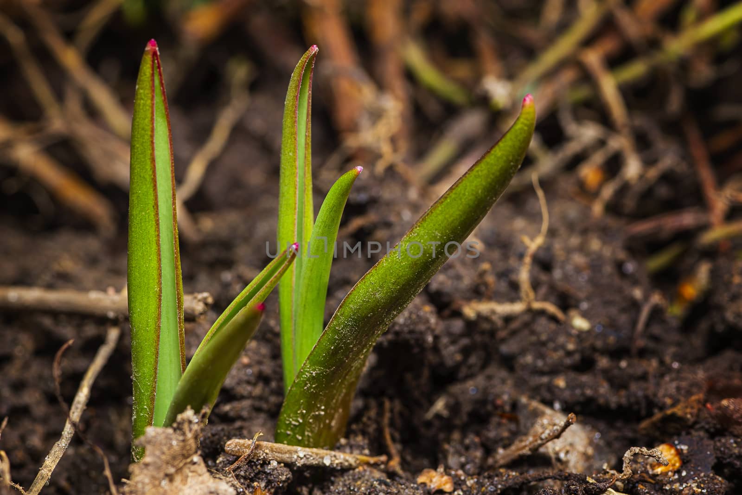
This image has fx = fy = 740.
depth of the green leaf at (x=154, y=253) ... 0.103 metres
shallower of the thin brown twig at (x=618, y=122) and the soil debris at (x=300, y=455) ... the soil debris
farther of the spot at (x=674, y=207) and the dried root at (x=522, y=279) ... the spot at (x=674, y=207)
camera-to-spot at (x=378, y=313) distance ... 0.102 metres
farthest of the spot at (x=692, y=397) and the spot at (x=42, y=17) ... the spot at (x=42, y=17)
true distance the thin brown twig at (x=618, y=122) to the green leaf at (x=154, y=253) ... 0.125 metres
